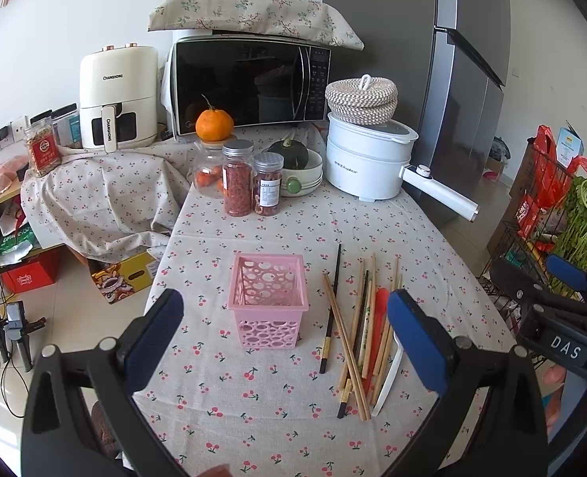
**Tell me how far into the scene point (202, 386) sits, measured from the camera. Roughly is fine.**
roughly 23 cm

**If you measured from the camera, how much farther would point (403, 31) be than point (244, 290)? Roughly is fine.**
roughly 18 cm

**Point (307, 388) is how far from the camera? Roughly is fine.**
roughly 25 cm

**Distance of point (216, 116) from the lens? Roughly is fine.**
roughly 44 cm

